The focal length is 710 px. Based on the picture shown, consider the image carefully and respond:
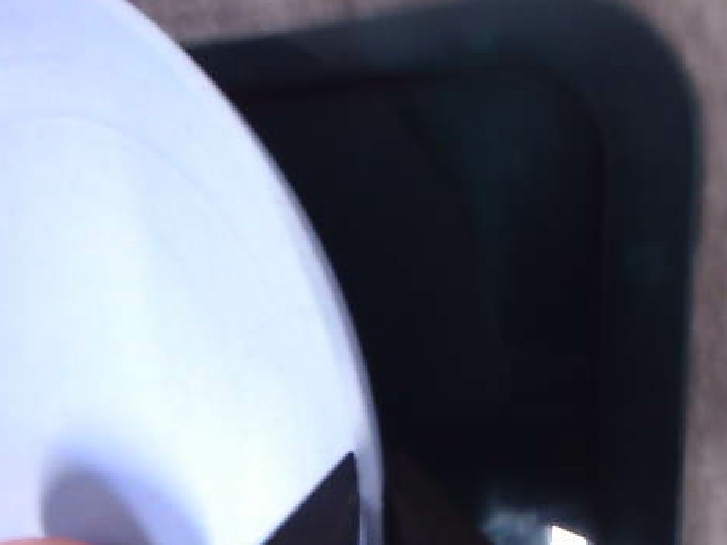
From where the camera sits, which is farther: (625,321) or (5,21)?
(5,21)

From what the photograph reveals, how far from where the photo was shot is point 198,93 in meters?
0.133

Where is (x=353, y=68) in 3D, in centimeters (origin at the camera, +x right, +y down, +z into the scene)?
(-0.2, -3.8, 13.5)

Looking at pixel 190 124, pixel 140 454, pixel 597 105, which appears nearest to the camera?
pixel 597 105

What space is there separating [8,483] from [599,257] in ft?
0.540

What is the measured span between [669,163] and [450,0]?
4.7 centimetres

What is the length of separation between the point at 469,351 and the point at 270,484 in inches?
1.97

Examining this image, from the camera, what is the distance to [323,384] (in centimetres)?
13.2

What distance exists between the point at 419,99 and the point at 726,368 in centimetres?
7.0

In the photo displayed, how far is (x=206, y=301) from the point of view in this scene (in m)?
0.148

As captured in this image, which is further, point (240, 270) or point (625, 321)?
point (240, 270)

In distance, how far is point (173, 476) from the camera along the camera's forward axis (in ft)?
0.533

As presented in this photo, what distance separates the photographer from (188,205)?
145 millimetres

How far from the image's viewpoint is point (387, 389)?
14.0cm

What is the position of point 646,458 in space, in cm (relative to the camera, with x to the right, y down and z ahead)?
(4.7, 3.1, 11.8)

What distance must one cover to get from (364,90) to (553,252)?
4.7 centimetres

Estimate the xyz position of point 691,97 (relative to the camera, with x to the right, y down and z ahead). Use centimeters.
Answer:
(5.0, -2.7, 10.9)

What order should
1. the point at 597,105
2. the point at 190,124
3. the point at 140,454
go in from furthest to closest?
the point at 140,454 > the point at 190,124 > the point at 597,105

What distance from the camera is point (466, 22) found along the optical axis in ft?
0.405

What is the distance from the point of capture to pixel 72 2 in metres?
0.138

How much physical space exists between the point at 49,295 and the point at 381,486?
0.340ft

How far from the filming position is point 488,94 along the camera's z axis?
123 millimetres

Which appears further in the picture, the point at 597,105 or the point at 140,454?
the point at 140,454
